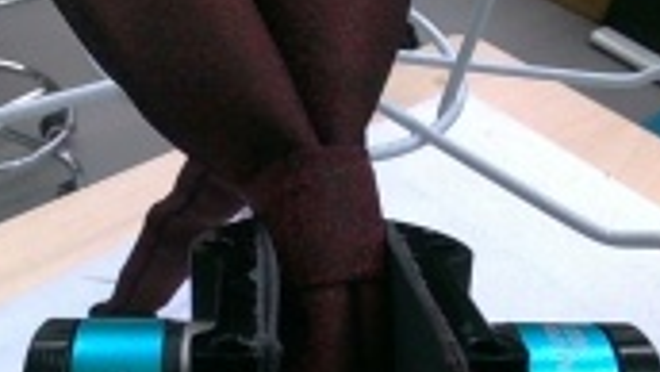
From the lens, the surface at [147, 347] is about 7.8 cm away.
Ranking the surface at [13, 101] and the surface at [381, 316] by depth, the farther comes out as the surface at [13, 101].
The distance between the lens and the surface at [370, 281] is 9.0 cm.
